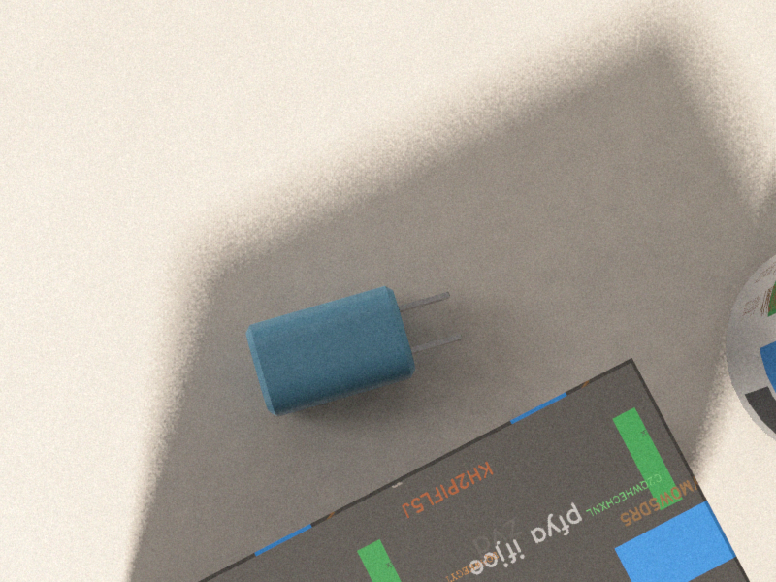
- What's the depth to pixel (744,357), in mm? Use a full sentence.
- Pixel (744,357) sits 604 mm from the camera.
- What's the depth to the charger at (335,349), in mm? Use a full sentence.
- The charger at (335,349) sits 612 mm from the camera.
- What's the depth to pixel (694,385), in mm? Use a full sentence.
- Pixel (694,385) sits 638 mm from the camera.
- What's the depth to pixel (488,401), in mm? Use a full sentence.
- Pixel (488,401) sits 638 mm from the camera.
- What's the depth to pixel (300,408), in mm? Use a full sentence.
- Pixel (300,408) sits 622 mm from the camera.
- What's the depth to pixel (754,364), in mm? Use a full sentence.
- Pixel (754,364) sits 591 mm from the camera.
